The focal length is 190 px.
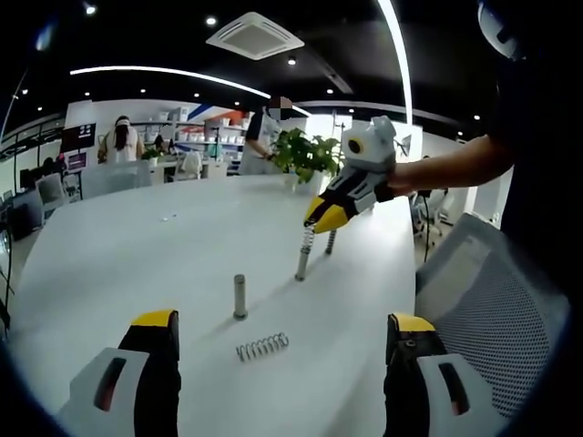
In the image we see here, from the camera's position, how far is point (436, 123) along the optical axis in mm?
3309

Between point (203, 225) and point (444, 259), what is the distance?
545 millimetres

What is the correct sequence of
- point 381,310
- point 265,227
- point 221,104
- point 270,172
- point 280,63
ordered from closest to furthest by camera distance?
1. point 381,310
2. point 265,227
3. point 270,172
4. point 280,63
5. point 221,104

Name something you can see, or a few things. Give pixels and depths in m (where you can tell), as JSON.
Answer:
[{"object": "pin", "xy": [240, 298], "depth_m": 0.192}, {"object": "grey mesh chair", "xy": [492, 299]}]

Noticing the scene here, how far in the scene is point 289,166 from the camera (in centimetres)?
94.6

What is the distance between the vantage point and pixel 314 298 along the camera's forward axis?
0.251 m

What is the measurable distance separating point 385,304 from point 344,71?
14.547ft

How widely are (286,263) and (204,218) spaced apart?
0.291m

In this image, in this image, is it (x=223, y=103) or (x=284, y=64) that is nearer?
(x=284, y=64)

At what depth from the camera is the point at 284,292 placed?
25.7cm

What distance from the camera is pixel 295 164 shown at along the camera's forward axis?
0.879 meters

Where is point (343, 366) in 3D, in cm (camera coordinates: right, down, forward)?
(5.6, 14.1, 14.9)

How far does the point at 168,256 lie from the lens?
295 millimetres

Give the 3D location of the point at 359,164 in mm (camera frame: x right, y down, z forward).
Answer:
(111, -94, 274)

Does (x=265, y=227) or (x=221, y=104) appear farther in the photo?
(x=221, y=104)

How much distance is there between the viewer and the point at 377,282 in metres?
0.294

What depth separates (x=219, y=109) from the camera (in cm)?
432.7

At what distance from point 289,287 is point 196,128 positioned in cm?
506.4
